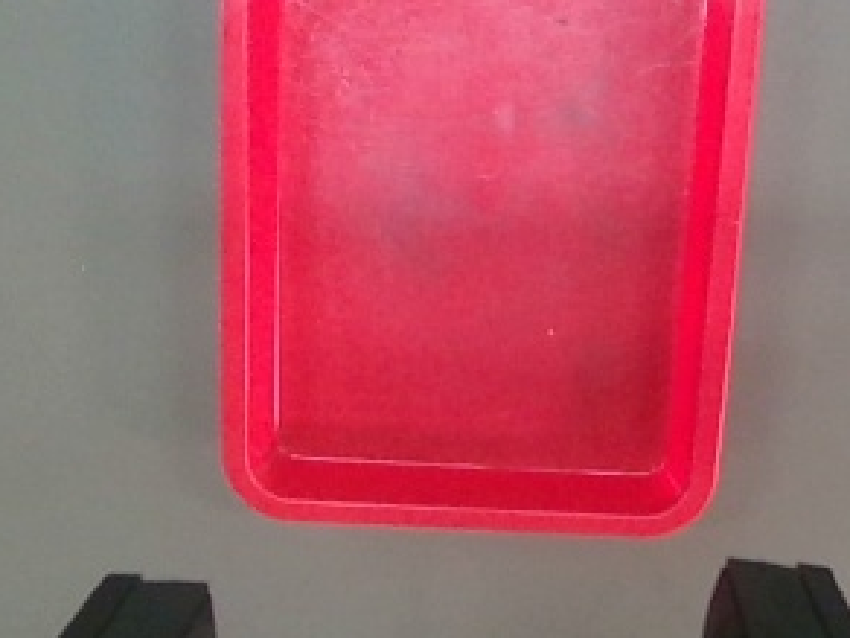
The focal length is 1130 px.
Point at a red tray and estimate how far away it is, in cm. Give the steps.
Pixel: (490, 202)
Endpoints: (223, 195), (743, 225)
Apparent size = √((743 − 223)² + (225 − 195)²) = 521 px
Actual size ≈ 26.5 cm
Distance = focal length × actual size / apparent size = 1130 × 26.5 / 521 = 57.5 cm
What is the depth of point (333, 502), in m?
0.60
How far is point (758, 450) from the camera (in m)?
0.63
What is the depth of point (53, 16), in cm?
57.6
